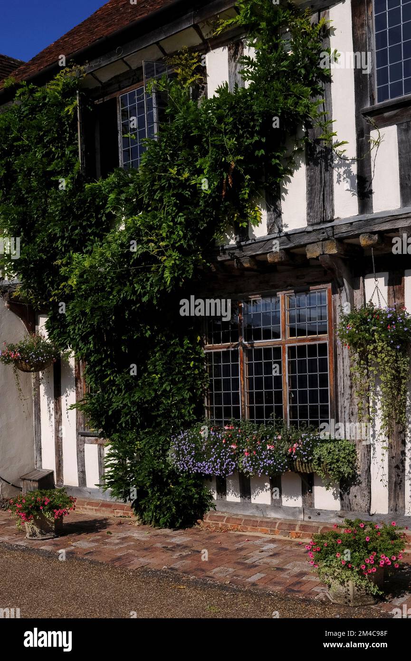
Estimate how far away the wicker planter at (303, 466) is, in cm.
728.9
